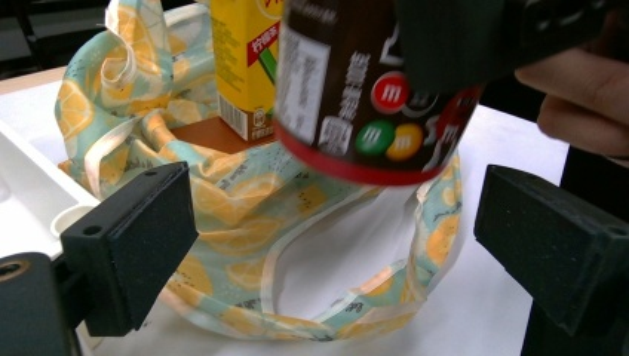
Which of the lemon-print cloth bag located at [245, 223] and pixel [168, 40] is the camera farther from? Use a full sentence. Answer: Between the lemon-print cloth bag located at [245, 223] and pixel [168, 40], the greater distance from the camera belongs to pixel [168, 40].
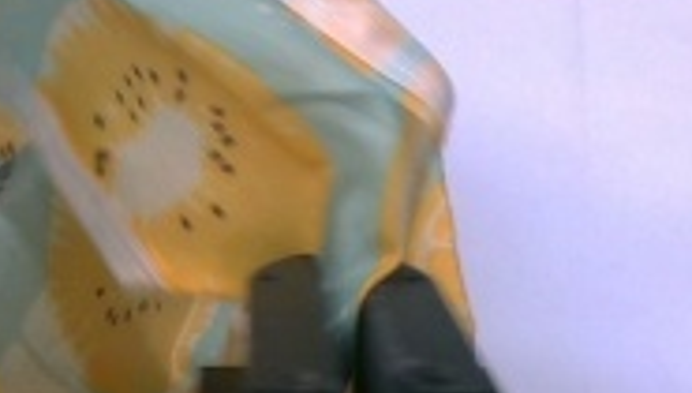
Which of pixel [446, 35] and pixel [390, 155] is the camera farther from? Use a full sentence. Answer: Between pixel [446, 35] and pixel [390, 155], the greater distance from the camera belongs to pixel [446, 35].
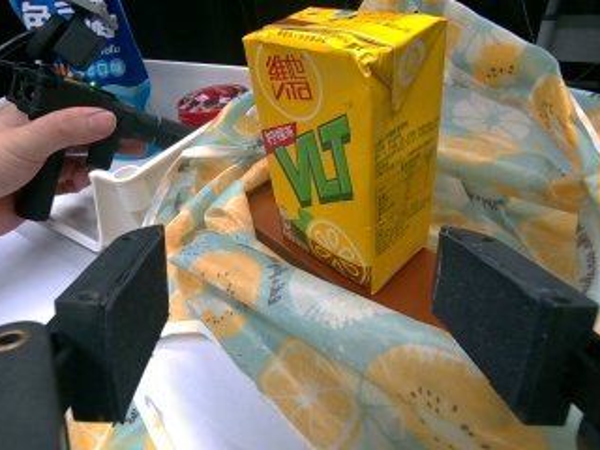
Which of pixel [120, 225] and the citrus-print tote bag located at [336, 375] is the camera farther from? Use a full sentence. Answer: Between pixel [120, 225] and the citrus-print tote bag located at [336, 375], the greater distance from the camera belongs to pixel [120, 225].
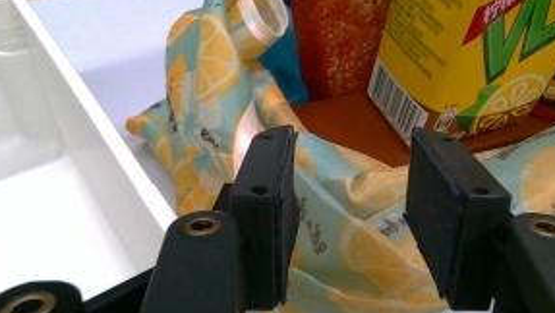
Which of the orange packet located at [337, 22] and pixel [534, 39] is the camera farther from? Use a full sentence. Answer: Between the orange packet located at [337, 22] and pixel [534, 39], the greater distance from the camera belongs to the orange packet located at [337, 22].
